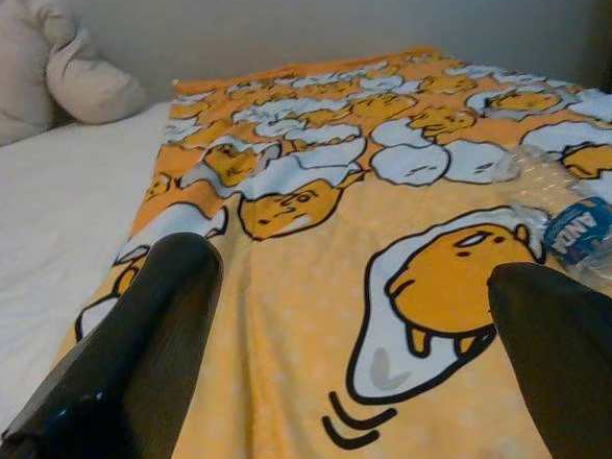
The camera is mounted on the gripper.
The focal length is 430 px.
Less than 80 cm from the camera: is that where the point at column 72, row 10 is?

No.

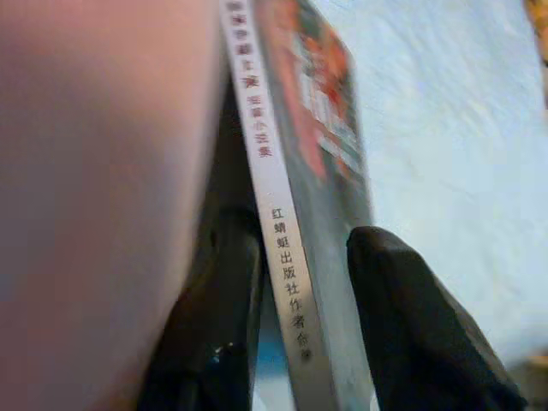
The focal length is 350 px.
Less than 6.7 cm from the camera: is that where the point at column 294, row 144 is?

No.

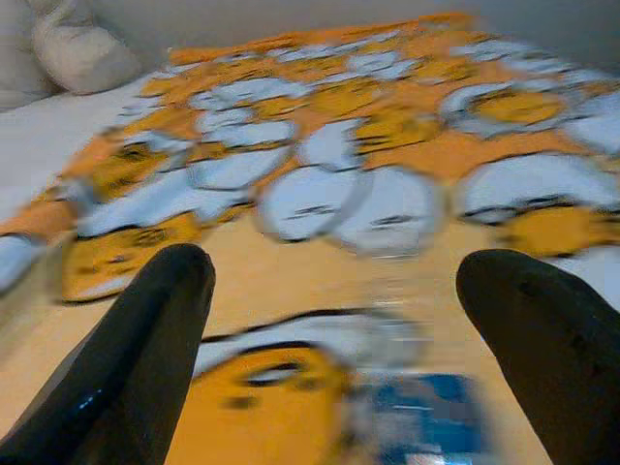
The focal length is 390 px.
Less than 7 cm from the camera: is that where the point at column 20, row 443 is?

Yes.

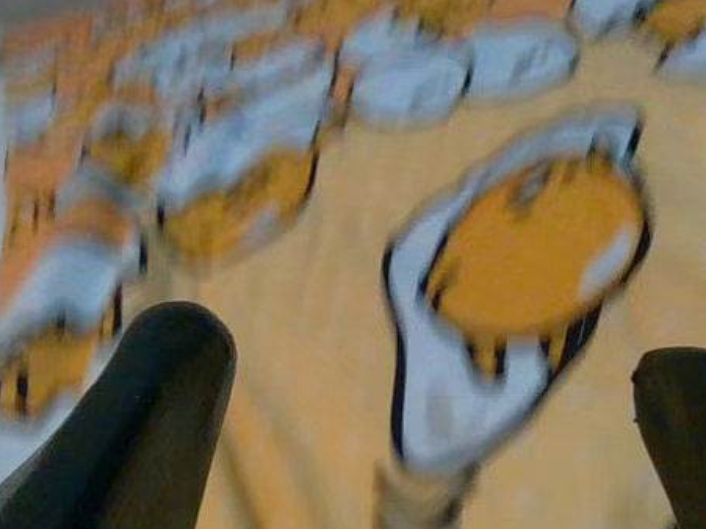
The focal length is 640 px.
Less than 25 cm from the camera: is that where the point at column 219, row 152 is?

No.

